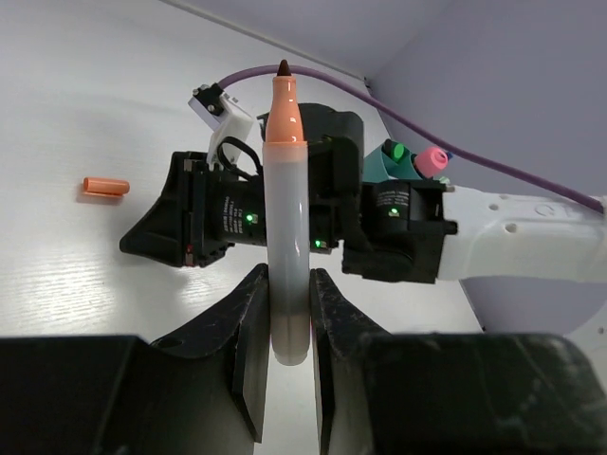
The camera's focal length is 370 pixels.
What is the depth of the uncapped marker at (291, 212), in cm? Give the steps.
Physical size ≈ 1.4 cm
Opposite edges: (266, 213), (308, 212)
Apparent size = √((308 − 266)² + (213 − 212)²) = 42 px
Depth = focal length × physical size / apparent size = 370 × 1.4 / 42 = 12.3 cm
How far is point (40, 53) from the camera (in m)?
0.404
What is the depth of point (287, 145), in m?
0.114
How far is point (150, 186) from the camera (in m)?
0.418
